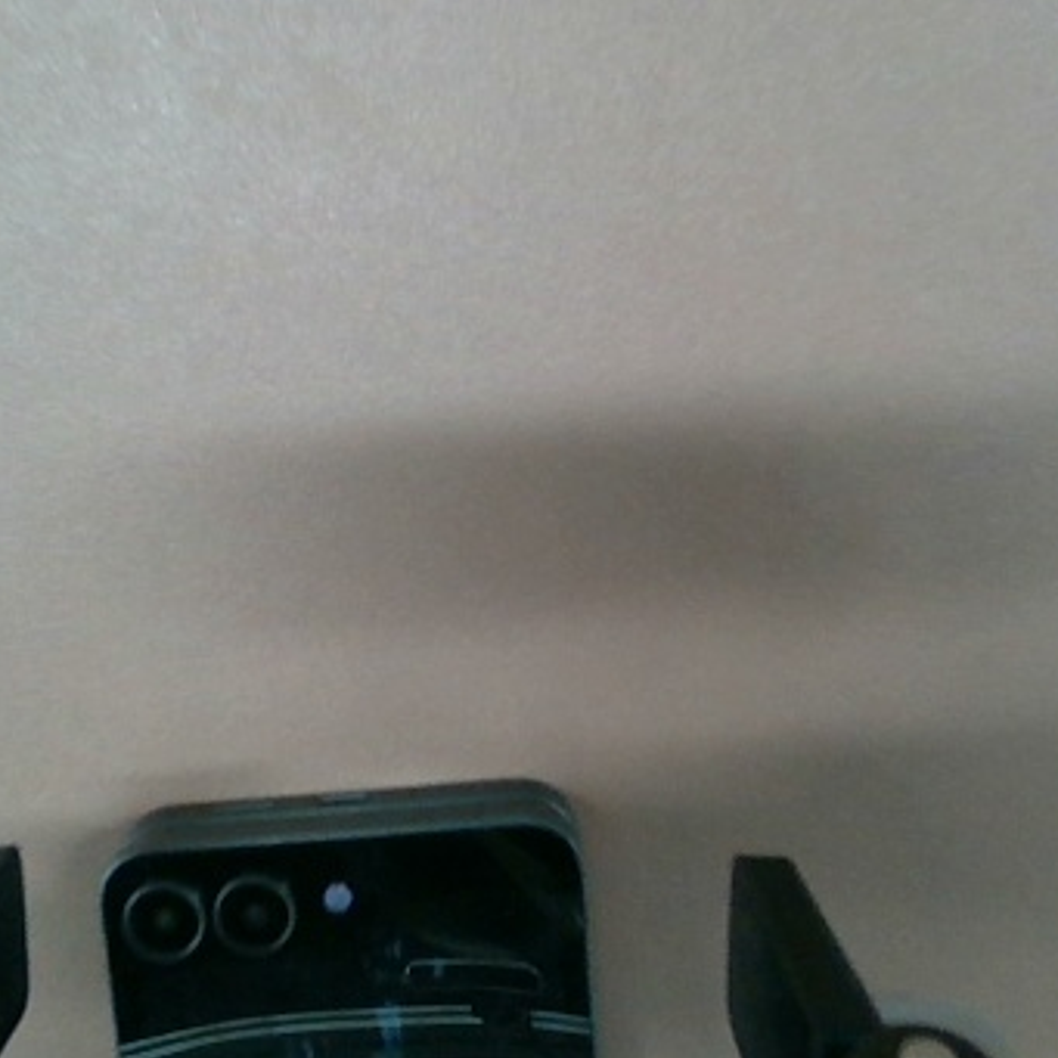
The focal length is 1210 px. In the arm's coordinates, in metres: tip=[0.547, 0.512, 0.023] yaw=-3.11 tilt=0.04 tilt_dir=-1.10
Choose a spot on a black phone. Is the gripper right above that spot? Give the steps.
Black phone: pixel (352, 972)
Where the gripper would land: (393, 852)
Gap right in the image ≈ -0.007 m
Gap up in the image ≈ -0.019 m
Image right, in the arm's axes = (cos(yaw), sin(yaw)) = (cos(-3.11), sin(-3.11)) = (-1.000, -0.032)
Image up, in the arm's axes = (-sin(yaw), cos(yaw)) = (0.032, -1.000)
Move = gap right * image right + gap up * image up = -0.007 * (-1.000, -0.032) + (-0.019) * (0.032, -1.000) = (0.006, 0.019) m
Target = tip + move = (0.547, 0.512) + (0.006, 0.019) = (0.553, 0.531) m
Length of the move = sqrt(0.006^2 + 0.019^2) = 0.01992 m
Lined up (within 0.02 m)? 0.01992 < 0.02, so yes
